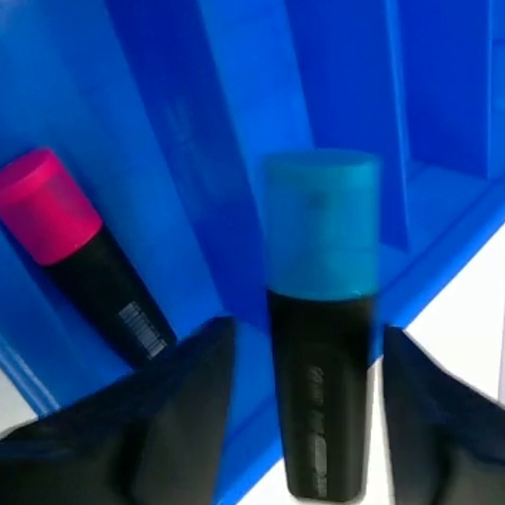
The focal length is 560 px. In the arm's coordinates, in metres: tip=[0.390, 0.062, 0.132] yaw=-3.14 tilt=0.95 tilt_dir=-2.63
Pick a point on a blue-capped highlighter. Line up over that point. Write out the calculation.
Blue-capped highlighter: at (321, 216)
Going straight down, the gripper lands at: (303, 334)
Offset right in the image ≈ -0.003 m
Offset up in the image ≈ 0.037 m
Image right, in the arm's axes = (cos(yaw), sin(yaw)) = (cos(-3.14), sin(-3.14)) = (-1.000, -0.002)
Image up, in the arm's axes = (-sin(yaw), cos(yaw)) = (0.002, -1.000)
Move = offset right × image right + offset up × image up = -0.003 × (-1.000, -0.002) + 0.037 × (0.002, -1.000) = (0.003, -0.037) m
New position = tip + move = (0.390, 0.062) + (0.003, -0.037) = (0.393, 0.025) m
Length of the move = √(0.003² + (-0.037)²) = 0.037 m
Lined up to begin with (within 0.02 m)? 0.037 ≥ 0.02, so no
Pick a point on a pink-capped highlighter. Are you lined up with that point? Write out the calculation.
Pink-capped highlighter: at (33, 194)
Going straight down, the gripper lands at: (303, 334)
Offset right in the image ≈ -0.022 m
Offset up in the image ≈ 0.023 m
Image right, in the arm's axes = (cos(yaw), sin(yaw)) = (cos(-3.14), sin(-3.14)) = (-1.000, -0.002)
Image up, in the arm's axes = (-sin(yaw), cos(yaw)) = (0.002, -1.000)
Move = offset right × image right + offset up × image up = -0.022 × (-1.000, -0.002) + 0.023 × (0.002, -1.000) = (0.022, -0.023) m
New position = tip + move = (0.390, 0.062) + (0.022, -0.023) = (0.412, 0.039) m
Length of the move = √(0.022² + (-0.023)²) = 0.032 m
Lined up (within 0.02 m)? 0.032 ≥ 0.02, so no
